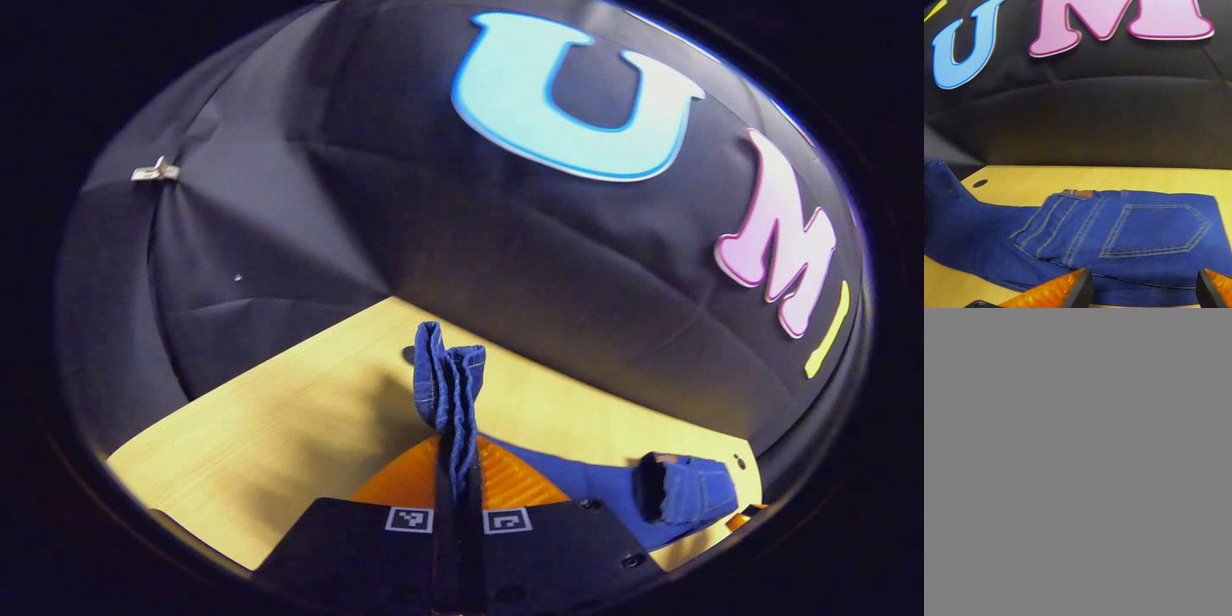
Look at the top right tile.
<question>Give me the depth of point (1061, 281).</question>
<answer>Approximately 0.115 m</answer>
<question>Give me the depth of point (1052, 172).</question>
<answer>Approximately 0.562 m</answer>
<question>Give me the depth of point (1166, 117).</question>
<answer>Approximately 0.391 m</answer>
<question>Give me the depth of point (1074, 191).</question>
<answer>Approximately 0.403 m</answer>
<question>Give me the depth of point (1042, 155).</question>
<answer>Approximately 0.591 m</answer>
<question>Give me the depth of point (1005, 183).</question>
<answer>Approximately 0.568 m</answer>
